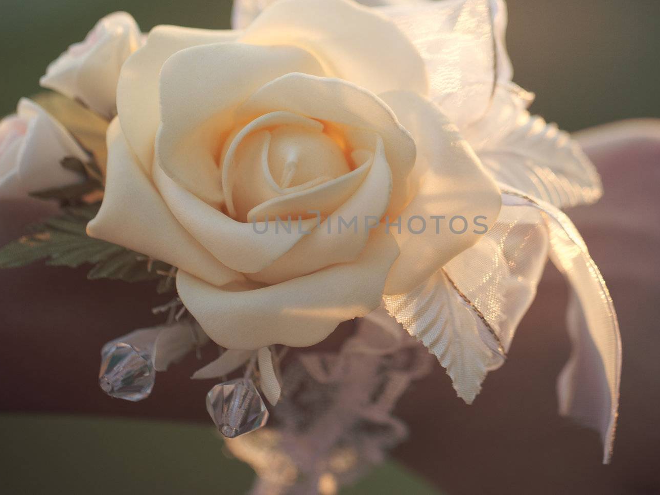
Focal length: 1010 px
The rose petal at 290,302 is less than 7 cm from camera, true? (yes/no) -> No.
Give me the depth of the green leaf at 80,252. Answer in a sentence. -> In this image, the depth of the green leaf at 80,252 is roughly 17.0 cm.
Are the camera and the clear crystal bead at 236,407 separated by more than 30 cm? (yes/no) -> No.
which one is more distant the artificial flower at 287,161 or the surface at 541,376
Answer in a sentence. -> Measured from the camera, the farther of the artificial flower at 287,161 and the surface at 541,376 is the surface at 541,376.
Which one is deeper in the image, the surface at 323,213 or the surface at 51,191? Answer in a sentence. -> Between the surface at 51,191 and the surface at 323,213, the greater distance from the camera belongs to the surface at 51,191.
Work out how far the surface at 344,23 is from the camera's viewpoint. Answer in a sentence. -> Along the camera's viewing axis, the surface at 344,23 is 15.8 cm out.
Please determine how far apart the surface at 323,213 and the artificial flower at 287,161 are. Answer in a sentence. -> The distance separating the surface at 323,213 and the artificial flower at 287,161 is roughly 1.0 cm.
